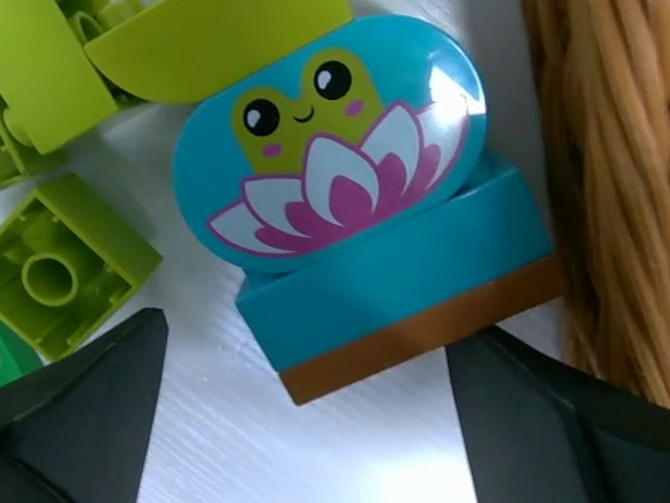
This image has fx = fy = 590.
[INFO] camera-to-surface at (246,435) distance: 0.17 m
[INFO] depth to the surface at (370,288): 0.12 m
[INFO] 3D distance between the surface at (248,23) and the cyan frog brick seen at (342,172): 0.03 m
